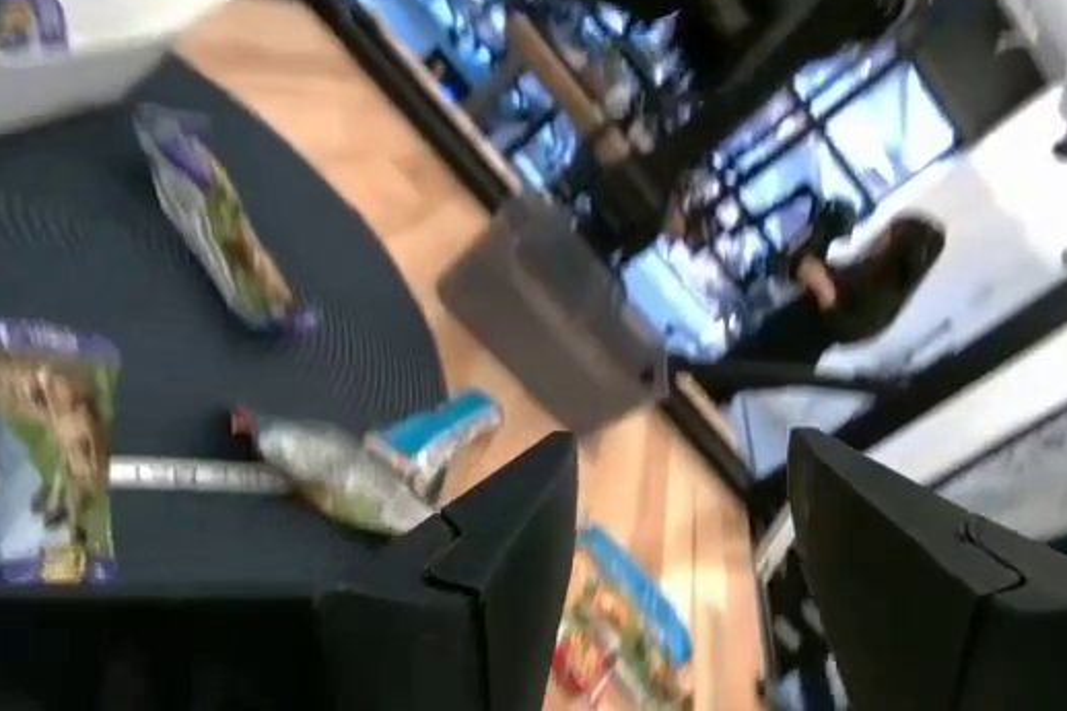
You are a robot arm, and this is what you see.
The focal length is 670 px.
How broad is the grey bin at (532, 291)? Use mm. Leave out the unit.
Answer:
184
